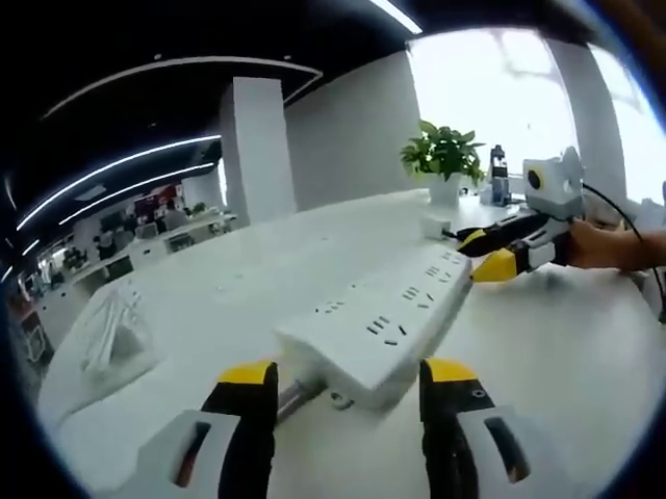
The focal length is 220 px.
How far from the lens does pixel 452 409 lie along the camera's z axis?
0.061m

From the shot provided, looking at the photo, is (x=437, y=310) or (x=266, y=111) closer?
(x=437, y=310)

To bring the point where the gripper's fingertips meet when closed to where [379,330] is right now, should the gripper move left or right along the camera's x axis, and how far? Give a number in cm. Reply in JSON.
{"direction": "right", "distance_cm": 2.5}

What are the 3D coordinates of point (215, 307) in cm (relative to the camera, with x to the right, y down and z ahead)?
(-16.3, 5.9, 24.4)

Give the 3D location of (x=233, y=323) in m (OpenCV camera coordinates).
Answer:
(-0.117, 0.067, 0.208)

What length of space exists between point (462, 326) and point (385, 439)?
4.49 inches

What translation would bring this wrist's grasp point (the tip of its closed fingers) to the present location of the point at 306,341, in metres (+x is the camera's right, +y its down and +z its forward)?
(-0.020, -0.001, 0.004)

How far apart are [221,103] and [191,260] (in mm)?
3196

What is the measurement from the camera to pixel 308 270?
1.061 feet

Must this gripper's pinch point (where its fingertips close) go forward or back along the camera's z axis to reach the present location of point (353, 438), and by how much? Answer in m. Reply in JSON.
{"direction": "back", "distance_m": 0.035}

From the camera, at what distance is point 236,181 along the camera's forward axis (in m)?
2.477

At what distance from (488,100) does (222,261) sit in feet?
8.234

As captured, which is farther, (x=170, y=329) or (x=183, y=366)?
(x=170, y=329)

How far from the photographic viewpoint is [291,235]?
1.836 ft

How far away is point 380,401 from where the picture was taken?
0.106 metres

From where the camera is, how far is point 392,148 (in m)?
2.317

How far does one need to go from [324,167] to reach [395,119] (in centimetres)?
137.4

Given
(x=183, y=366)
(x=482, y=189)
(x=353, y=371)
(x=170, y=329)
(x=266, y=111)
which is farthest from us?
(x=266, y=111)

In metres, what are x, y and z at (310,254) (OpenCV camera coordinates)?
(-0.059, -0.012, 0.396)

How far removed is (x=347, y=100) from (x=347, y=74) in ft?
1.424

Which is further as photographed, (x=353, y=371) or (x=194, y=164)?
(x=194, y=164)

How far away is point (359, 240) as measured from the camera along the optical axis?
43.3 centimetres

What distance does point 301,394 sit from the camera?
0.122 m

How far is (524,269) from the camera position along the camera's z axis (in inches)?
6.62

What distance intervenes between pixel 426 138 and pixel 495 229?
750 mm

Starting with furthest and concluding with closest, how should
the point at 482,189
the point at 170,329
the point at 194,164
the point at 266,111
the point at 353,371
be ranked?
1. the point at 194,164
2. the point at 266,111
3. the point at 482,189
4. the point at 170,329
5. the point at 353,371

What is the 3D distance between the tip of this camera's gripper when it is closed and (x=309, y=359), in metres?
0.023
